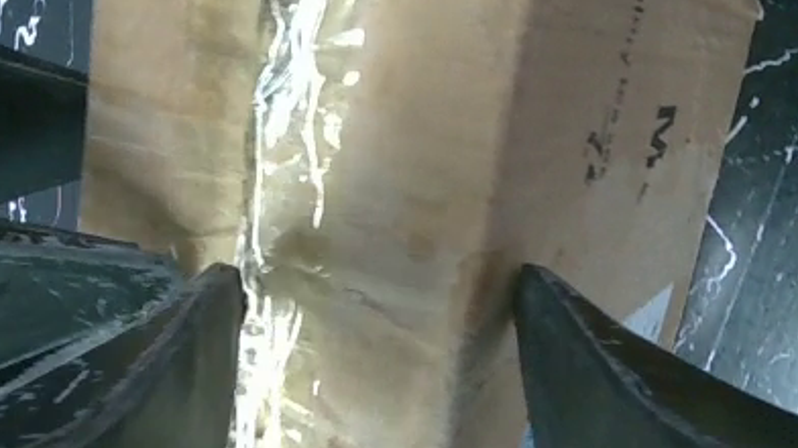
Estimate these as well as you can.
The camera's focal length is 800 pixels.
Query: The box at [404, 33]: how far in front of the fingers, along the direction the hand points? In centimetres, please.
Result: I'd say 2.2cm.
